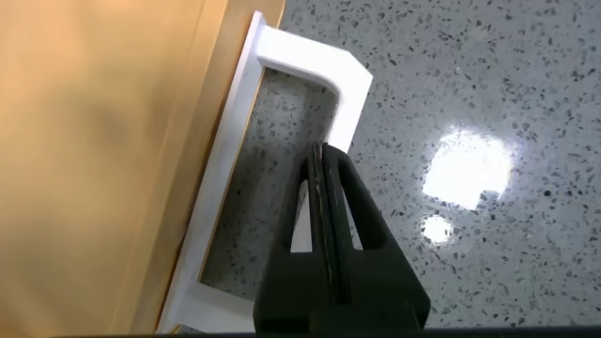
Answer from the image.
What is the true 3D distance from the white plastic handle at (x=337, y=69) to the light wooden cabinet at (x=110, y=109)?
9.1 centimeters
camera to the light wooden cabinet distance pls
11.0 centimeters
